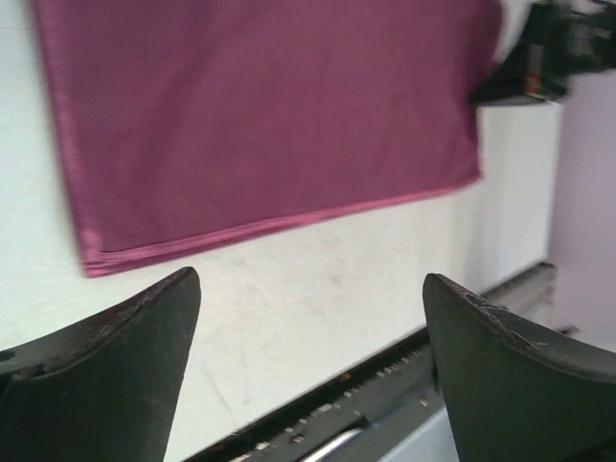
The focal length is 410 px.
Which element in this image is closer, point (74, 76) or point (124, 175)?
point (74, 76)

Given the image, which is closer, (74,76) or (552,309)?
(74,76)

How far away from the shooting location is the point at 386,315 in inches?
18.47

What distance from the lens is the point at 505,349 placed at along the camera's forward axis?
8.4 cm

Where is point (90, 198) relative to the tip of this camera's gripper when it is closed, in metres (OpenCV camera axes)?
(-0.132, -0.038, 0.102)

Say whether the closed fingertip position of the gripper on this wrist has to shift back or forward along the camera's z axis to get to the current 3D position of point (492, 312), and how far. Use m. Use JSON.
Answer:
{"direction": "back", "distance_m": 0.048}

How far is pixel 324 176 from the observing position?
371mm

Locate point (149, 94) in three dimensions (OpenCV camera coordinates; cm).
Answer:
(-10.1, -8.7, 26.3)

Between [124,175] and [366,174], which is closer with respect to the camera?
[124,175]

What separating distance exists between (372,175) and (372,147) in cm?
2.7

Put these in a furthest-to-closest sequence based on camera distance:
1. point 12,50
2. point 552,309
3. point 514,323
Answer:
point 552,309, point 12,50, point 514,323

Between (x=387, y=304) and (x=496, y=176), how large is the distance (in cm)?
26.7

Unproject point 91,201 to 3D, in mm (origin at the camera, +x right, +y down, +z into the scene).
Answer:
(-132, -18, 252)

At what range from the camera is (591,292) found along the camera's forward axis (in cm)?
76.9

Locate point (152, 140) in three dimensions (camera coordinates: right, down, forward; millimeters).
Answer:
(-101, -59, 269)

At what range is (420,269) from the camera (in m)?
0.499

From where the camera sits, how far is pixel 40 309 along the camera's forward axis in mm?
244

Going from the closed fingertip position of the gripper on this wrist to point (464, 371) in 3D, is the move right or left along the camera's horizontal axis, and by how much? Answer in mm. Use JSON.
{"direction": "right", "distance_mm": 40}

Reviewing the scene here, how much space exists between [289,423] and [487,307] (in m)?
0.343

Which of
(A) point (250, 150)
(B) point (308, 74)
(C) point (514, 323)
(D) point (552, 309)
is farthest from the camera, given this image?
(D) point (552, 309)

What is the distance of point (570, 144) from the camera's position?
74.6cm

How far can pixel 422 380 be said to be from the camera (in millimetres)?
540

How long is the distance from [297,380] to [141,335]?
31.8 cm

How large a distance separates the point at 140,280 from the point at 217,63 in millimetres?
159

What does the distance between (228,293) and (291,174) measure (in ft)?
0.359

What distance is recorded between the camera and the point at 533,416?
7.3 centimetres

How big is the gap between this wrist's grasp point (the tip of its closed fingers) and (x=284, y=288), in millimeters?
218
